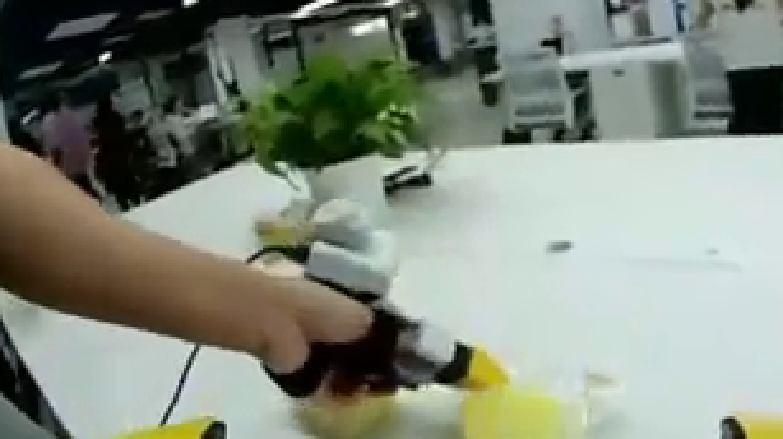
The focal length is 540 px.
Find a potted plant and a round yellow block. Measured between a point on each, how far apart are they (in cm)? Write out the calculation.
Potted plant: pixel (327, 123), depth ≈ 88.2 cm
Round yellow block: pixel (508, 422), depth ≈ 36.0 cm
Offset across the image ≈ 38.6 cm
Depth offset = 88.2 − 36.0 = 52.2 cm
Total distance = √(offset across the image² + depth offset²) = √(38.6² + 52.2²) = 64.9 cm
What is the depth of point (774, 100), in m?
2.47
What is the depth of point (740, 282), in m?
0.53
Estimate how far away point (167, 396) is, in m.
0.52
